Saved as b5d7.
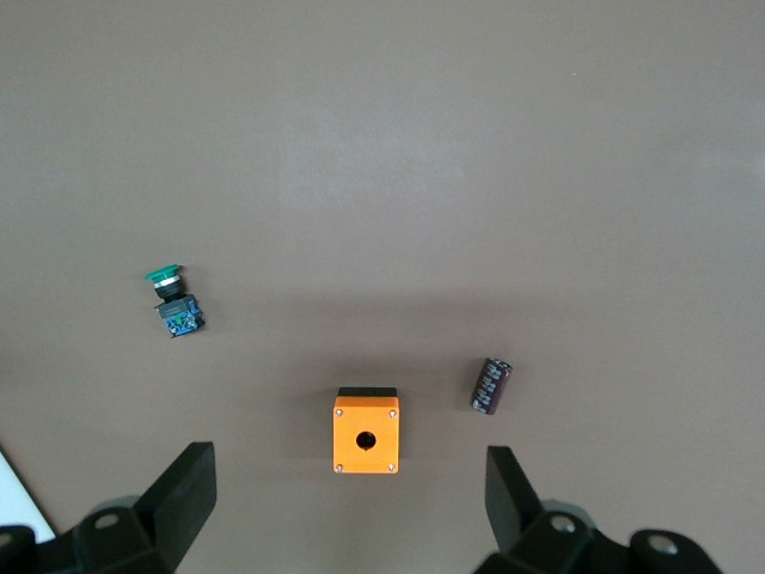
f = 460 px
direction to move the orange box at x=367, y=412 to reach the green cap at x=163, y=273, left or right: left
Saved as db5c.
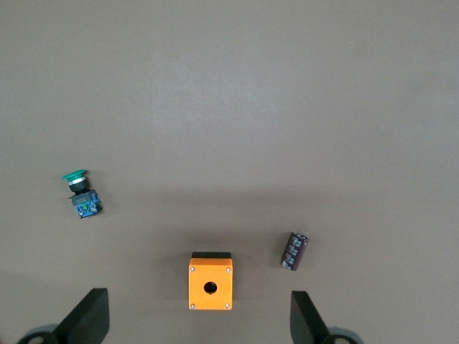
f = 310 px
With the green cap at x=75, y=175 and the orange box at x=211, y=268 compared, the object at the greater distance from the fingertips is the green cap.
